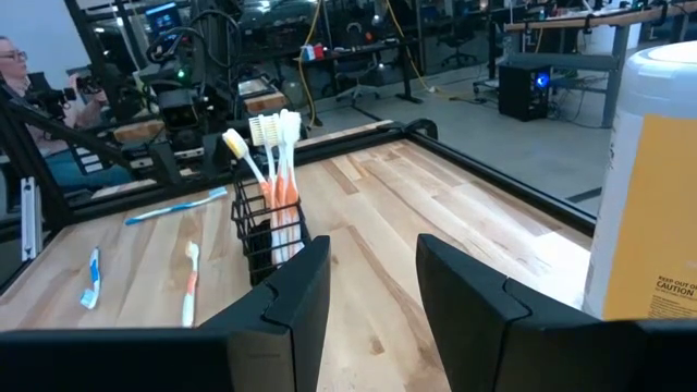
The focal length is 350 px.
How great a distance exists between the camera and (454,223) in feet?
1.531

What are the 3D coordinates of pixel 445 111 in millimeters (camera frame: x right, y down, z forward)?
(1089, -883, 3861)

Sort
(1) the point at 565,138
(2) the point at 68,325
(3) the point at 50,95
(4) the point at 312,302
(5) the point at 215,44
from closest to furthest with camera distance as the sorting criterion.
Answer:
(4) the point at 312,302
(2) the point at 68,325
(5) the point at 215,44
(3) the point at 50,95
(1) the point at 565,138

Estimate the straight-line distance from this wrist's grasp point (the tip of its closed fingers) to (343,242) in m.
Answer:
0.367

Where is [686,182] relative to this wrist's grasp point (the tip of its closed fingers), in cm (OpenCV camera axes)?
(17.8, -2.4, 8.4)

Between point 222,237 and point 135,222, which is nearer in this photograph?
point 222,237

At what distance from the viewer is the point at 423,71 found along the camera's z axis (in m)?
4.850

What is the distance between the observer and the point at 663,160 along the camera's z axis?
20.0 centimetres

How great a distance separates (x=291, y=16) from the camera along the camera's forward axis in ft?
13.080

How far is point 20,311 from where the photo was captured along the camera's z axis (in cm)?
44.4

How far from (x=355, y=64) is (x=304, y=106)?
915 mm

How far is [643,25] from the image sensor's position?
256.9cm

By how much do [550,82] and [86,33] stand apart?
130.36 inches

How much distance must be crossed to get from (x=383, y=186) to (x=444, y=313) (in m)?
0.527

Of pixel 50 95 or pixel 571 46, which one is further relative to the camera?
pixel 571 46

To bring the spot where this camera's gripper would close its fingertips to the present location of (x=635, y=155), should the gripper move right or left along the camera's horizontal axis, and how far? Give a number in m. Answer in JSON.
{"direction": "right", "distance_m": 0.165}

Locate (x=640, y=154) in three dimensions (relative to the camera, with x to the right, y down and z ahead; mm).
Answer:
(176, -23, 209)

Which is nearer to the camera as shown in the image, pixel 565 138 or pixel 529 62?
pixel 565 138

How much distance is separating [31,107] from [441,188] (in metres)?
0.708

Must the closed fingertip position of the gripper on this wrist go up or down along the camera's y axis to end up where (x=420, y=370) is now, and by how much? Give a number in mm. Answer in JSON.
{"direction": "down", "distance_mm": 125}

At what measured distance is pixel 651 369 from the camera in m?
0.036

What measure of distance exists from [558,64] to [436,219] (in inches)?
123.90

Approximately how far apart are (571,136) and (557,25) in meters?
0.952

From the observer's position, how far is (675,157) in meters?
0.195

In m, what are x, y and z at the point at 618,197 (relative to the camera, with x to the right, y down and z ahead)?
(0.178, 0.004, 0.229)

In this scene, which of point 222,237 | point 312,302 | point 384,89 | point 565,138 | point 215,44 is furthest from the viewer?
point 384,89

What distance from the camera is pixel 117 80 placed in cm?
162.6
